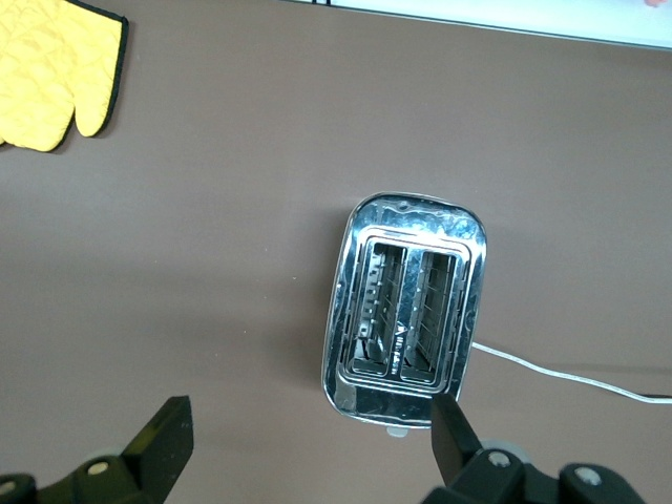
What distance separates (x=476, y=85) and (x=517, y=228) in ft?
0.722

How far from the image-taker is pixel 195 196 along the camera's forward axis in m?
0.607

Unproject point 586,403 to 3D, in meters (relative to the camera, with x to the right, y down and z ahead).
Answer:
(0.374, 0.227, 0.608)

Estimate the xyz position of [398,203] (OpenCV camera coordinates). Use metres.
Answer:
(0.062, -0.052, 0.423)

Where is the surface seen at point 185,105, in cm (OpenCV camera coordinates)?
(-22.9, -22.1, 60.3)

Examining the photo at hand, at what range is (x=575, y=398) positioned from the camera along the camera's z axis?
608 mm

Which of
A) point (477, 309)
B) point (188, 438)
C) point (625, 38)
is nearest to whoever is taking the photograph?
point (188, 438)

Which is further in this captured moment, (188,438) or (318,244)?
(318,244)

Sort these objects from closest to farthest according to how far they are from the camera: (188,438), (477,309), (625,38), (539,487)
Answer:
1. (539,487)
2. (188,438)
3. (477,309)
4. (625,38)

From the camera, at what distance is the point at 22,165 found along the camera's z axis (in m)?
0.606

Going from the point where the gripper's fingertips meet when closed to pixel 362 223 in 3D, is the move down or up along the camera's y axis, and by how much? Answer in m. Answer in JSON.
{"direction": "up", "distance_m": 0.091}

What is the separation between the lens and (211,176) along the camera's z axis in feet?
1.987

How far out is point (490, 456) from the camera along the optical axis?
0.106 metres

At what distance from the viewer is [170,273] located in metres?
0.611

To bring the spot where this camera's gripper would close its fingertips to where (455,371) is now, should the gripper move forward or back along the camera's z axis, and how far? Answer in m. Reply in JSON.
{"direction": "forward", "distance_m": 0.267}

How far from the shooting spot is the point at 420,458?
614mm

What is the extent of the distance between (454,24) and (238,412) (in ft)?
2.177

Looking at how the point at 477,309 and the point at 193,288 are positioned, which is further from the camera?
the point at 193,288

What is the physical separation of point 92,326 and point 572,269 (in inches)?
28.69

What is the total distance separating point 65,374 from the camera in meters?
0.616

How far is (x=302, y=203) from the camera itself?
605 millimetres

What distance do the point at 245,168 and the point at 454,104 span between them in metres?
0.324

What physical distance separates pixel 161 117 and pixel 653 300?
78.6 cm

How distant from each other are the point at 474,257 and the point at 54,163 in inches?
24.20

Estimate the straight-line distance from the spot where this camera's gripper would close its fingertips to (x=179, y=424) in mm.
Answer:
51

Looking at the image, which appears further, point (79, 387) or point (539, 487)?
point (79, 387)

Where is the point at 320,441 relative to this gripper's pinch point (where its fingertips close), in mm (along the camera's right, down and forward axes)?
(-16, 226, 451)
